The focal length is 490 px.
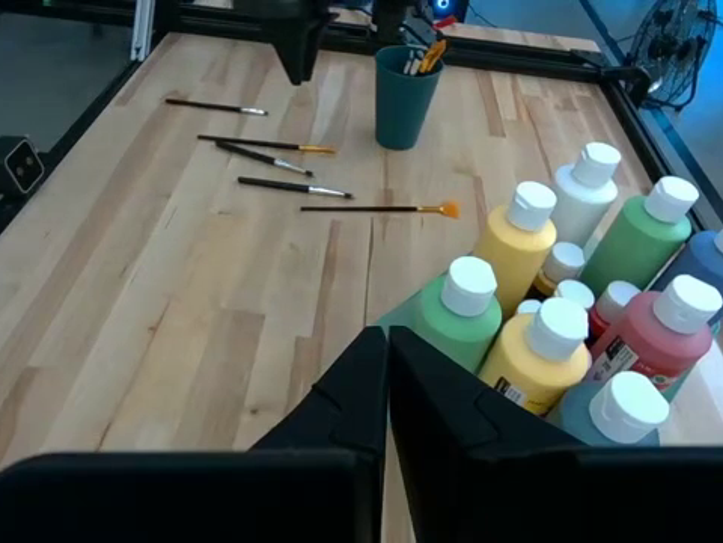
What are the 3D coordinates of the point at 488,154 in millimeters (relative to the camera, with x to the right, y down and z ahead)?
(167, -153, 644)

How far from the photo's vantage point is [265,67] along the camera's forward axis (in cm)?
74.0

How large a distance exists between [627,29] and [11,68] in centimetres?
359.8

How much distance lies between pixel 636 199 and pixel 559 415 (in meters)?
0.20

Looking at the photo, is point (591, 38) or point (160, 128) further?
point (591, 38)

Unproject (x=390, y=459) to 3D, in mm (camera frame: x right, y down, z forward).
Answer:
(22, 139, 363)

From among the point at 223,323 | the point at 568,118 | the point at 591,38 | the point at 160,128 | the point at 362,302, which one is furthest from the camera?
the point at 591,38

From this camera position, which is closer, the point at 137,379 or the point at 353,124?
the point at 137,379

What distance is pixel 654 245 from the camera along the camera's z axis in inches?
14.00

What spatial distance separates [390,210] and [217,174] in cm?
20.4

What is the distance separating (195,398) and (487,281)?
0.24 m

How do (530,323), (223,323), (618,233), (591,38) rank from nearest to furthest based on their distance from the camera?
1. (530,323)
2. (618,233)
3. (223,323)
4. (591,38)

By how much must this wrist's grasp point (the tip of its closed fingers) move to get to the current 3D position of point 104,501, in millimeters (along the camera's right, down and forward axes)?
(-26, -2, -76)

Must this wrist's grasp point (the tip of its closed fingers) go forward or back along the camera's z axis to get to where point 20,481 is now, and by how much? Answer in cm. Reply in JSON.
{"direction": "back", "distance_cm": 7.7}

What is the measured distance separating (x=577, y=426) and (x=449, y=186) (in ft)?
1.28

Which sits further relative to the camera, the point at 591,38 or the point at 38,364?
the point at 591,38

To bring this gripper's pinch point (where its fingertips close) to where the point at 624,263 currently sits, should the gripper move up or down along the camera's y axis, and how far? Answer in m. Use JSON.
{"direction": "up", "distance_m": 0.024}

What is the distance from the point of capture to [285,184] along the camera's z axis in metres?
0.55

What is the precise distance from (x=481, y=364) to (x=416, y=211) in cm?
27.3

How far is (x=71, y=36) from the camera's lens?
2.46 m

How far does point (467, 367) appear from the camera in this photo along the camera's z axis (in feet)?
0.97

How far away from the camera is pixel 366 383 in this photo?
0.08 m

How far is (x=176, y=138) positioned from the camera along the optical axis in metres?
0.60

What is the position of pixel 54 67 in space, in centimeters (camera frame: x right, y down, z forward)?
(-145.0, -96.5, 224.8)

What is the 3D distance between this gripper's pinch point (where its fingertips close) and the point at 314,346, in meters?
0.32

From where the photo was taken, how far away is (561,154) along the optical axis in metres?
0.66

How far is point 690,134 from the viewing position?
247.5 centimetres
